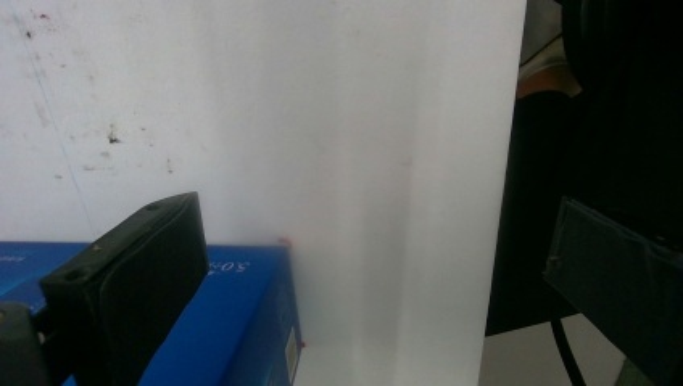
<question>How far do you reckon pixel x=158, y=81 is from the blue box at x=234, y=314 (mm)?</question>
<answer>The distance from pixel x=158, y=81 to the blue box at x=234, y=314 is 149 mm.</answer>
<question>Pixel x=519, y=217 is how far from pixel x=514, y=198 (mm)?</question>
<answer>The direct distance between pixel x=514, y=198 and pixel x=519, y=217 works out to 19 mm.</answer>
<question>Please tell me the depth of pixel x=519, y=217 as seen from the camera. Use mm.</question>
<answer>Pixel x=519, y=217 sits 322 mm from the camera.</answer>
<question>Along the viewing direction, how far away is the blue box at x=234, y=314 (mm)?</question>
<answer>The depth of the blue box at x=234, y=314 is 188 mm.</answer>
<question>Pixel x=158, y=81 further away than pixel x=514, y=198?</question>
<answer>No.</answer>
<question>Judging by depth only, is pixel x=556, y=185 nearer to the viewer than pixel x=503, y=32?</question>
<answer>No.</answer>
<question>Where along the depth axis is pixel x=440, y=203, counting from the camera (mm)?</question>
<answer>Relative to the camera, pixel x=440, y=203 sits at a depth of 225 mm.</answer>
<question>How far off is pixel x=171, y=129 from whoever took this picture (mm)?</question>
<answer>Pixel x=171, y=129 has a depth from the camera of 226 mm.</answer>
